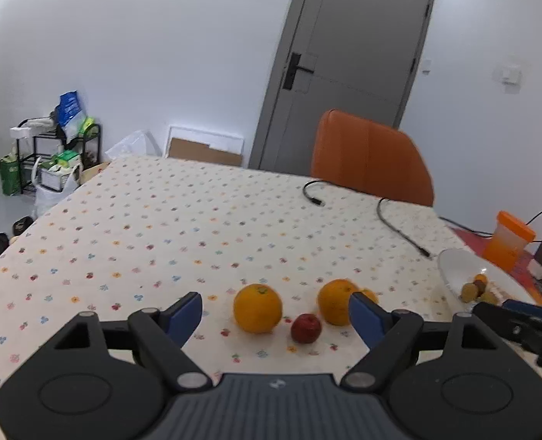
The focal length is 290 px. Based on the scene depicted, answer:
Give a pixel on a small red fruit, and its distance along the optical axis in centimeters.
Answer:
[306, 328], 21.3 centimeters

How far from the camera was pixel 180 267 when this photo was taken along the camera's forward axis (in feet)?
0.871

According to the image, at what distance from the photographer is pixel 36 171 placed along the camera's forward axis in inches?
49.31

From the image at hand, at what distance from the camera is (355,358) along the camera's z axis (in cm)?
21.1

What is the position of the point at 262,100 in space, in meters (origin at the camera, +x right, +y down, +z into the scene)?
(-0.053, -0.725, 1.632)

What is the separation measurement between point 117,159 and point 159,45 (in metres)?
1.381

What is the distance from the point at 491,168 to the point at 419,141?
61.7 cm

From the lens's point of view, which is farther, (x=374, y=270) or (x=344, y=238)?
(x=344, y=238)

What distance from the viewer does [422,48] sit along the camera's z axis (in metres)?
1.461

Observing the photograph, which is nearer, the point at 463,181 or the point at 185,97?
the point at 463,181

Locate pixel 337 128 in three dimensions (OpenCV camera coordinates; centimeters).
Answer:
(16.2, -22.5, 66.5)

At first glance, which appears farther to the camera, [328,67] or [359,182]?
[328,67]

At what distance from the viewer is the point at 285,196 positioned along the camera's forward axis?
48.5 cm

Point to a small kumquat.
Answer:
[369,294]

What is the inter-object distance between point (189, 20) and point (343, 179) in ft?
4.729

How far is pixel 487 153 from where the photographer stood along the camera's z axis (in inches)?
38.47

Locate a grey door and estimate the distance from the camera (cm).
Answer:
(349, 68), 155.0 cm

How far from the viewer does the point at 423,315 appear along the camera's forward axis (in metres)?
0.279

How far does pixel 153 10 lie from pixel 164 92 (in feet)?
1.857

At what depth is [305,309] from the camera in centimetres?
25.4
